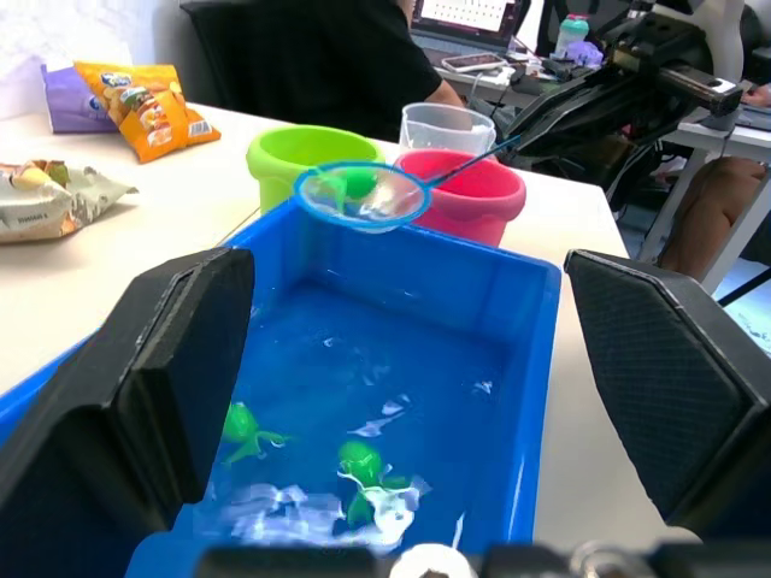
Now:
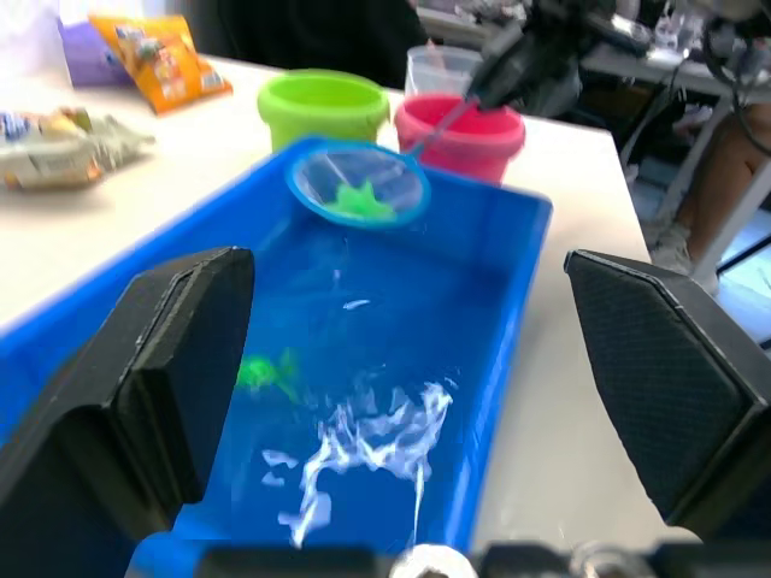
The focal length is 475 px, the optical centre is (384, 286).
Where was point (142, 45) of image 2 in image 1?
[128, 92]
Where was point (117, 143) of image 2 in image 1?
[96, 196]
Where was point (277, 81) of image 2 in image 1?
[268, 135]
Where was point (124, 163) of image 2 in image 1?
[102, 214]
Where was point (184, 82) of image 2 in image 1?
[171, 130]
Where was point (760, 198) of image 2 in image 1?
[740, 247]
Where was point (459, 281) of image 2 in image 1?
[460, 350]
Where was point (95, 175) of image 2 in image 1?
[70, 229]
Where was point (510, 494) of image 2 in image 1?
out of view
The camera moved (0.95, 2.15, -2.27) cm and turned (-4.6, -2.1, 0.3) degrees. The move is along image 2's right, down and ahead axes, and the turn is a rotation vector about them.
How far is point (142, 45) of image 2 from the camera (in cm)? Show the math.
Match in image 1: (128, 92)
Lens distortion: small
Corrected for the turn = (128, 92) rotated by (4.6, 2.1, -0.3) degrees = (140, 52)
Parallax in y = 52 - 45 = 7 px, too small to triangulate
Depth by eye ≈ 57.7 cm
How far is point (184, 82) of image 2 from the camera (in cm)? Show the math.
Match in image 1: (171, 130)
Lens distortion: small
Corrected for the turn = (171, 130) rotated by (4.6, 2.1, -0.3) degrees = (185, 90)
Parallax in y = 90 - 82 = 8 px, too small to triangulate
Depth by eye ≈ 59.4 cm
